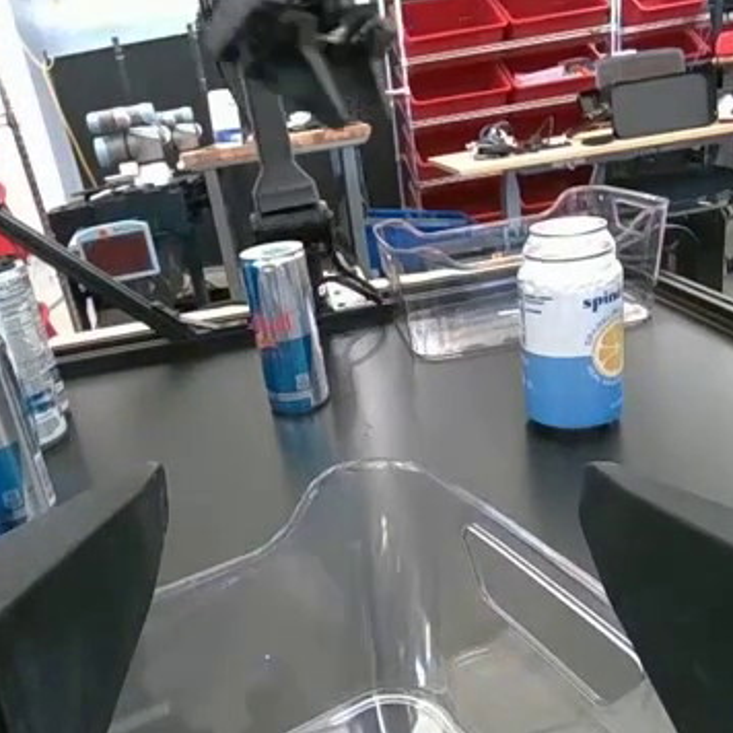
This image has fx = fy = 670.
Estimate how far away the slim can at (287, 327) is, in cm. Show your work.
True span ≈ 5.1 cm
Opposite edges: (255, 333), (316, 323)
Span in pixels = √((316 − 255)² + (333 − 323)²) = 62 px
Depth = focal length × true span / span in pixels = 670 × 5.1 / 62 = 55.1 cm
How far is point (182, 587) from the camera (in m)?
0.374
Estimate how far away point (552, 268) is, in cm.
42.4
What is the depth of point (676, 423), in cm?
45.4
